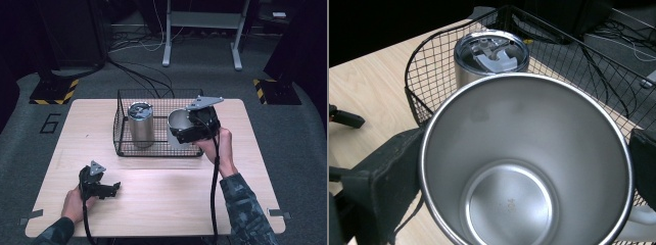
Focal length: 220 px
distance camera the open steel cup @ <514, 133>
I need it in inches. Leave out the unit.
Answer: 4.6
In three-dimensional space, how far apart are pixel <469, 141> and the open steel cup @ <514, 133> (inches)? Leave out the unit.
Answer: 1.0
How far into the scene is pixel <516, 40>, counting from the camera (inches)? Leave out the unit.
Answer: 10.5
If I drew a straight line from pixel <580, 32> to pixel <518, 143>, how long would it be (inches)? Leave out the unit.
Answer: 71.2
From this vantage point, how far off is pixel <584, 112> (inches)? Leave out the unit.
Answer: 3.8
